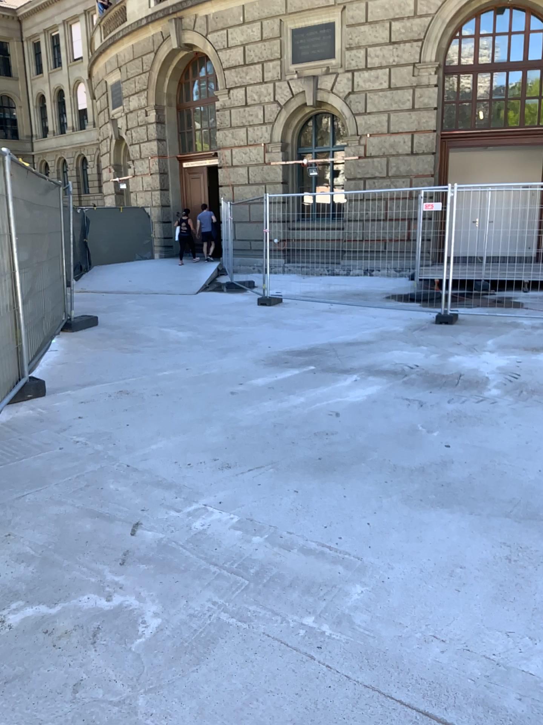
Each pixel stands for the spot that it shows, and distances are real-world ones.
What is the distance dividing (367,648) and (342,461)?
1697 mm

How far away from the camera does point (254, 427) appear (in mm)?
4312

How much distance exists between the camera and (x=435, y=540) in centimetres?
271

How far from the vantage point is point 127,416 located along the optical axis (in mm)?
4543

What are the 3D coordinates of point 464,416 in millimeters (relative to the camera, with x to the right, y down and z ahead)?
(1409, 412, 4469)

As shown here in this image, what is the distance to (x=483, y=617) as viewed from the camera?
2188 millimetres

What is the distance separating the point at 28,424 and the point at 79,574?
219cm

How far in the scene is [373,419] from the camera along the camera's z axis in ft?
14.7

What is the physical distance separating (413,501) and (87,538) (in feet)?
5.25

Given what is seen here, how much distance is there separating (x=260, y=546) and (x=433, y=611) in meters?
0.79

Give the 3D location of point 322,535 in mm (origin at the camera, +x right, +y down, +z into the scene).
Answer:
(227, 798, 2771)

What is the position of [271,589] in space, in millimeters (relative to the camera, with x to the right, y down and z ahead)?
(-4, 885, 2350)

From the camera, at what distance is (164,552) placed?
8.61 feet

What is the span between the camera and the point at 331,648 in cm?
202

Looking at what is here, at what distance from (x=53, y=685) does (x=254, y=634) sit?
0.65m

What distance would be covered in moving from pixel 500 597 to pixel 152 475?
1.94 meters

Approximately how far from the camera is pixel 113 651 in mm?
2018

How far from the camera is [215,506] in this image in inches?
121
